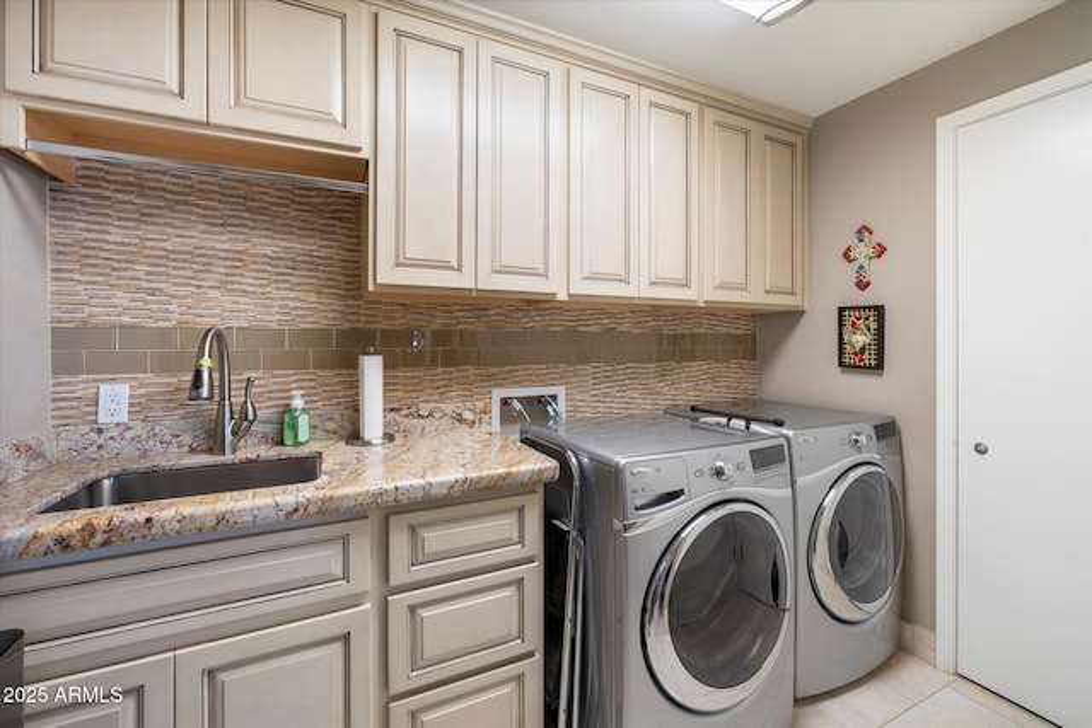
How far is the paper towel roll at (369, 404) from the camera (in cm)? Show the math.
Endpoints: (371, 353), (372, 443)
True size ~ 30.5 cm
Size in pixels = sqrt((372 - 371)**2 + (443 - 353)**2) = 90 px
Focal length ~ 490 px
Distance from the camera = focal length * true size / size in pixels = 490 * 30.5 / 90 = 166.1 cm
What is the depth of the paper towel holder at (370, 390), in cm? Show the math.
Endpoints: (373, 347), (359, 446)
True size ~ 33.9 cm
Size in pixels = sqrt((373 - 359)**2 + (446 - 347)**2) = 100 px
Distance from the camera = focal length * true size / size in pixels = 490 * 33.9 / 100 = 166.1 cm
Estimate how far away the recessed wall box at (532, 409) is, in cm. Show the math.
Endpoints: (490, 411), (566, 409)
True size ~ 32.7 cm
Size in pixels = sqrt((566 - 490)**2 + (411 - 409)**2) = 76 px
Distance from the camera = focal length * true size / size in pixels = 490 * 32.7 / 76 = 210.8 cm
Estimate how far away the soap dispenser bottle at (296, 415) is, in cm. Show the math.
Endpoints: (296, 390), (296, 447)
True size ~ 18.9 cm
Size in pixels = 447 - 390 = 57 px
Distance from the camera = focal length * true size / size in pixels = 490 * 18.9 / 57 = 162.5 cm
